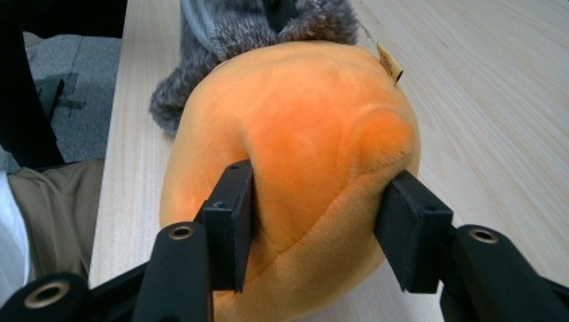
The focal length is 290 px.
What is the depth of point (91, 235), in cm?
26.4
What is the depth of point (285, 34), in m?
0.144
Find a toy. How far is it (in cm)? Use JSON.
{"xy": [226, 28], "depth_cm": 15.8}
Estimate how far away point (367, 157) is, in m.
0.080
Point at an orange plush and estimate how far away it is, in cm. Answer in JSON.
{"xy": [299, 108], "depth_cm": 8.7}
